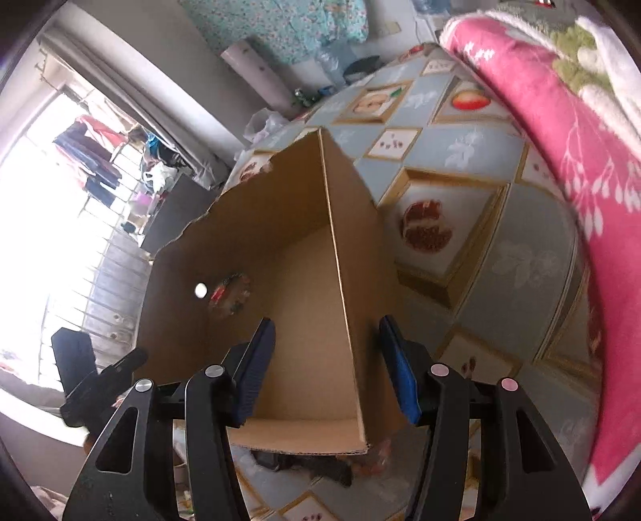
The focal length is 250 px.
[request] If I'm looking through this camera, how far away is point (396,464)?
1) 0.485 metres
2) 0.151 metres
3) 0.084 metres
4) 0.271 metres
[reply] 2) 0.151 metres
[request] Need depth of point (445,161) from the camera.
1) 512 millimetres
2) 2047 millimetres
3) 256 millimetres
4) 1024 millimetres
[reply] 3) 256 millimetres
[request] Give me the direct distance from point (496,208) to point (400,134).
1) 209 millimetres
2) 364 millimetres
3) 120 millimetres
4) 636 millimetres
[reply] 1) 209 millimetres
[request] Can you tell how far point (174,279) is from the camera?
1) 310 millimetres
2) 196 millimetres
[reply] 1) 310 millimetres
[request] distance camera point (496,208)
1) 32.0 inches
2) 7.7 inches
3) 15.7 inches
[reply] 2) 7.7 inches
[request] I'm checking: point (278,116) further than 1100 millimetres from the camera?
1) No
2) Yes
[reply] 2) Yes
